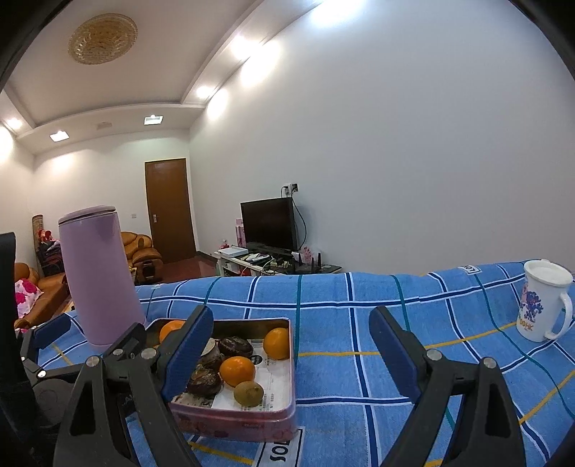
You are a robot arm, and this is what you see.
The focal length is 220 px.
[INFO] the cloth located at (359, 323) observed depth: 29.0 centimetres.
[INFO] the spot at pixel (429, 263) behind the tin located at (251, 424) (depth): 97.3 centimetres.
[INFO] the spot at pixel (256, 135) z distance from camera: 212.5 centimetres.
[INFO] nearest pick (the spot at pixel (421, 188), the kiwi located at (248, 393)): The kiwi located at (248, 393).
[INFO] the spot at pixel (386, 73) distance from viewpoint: 97.3 centimetres.
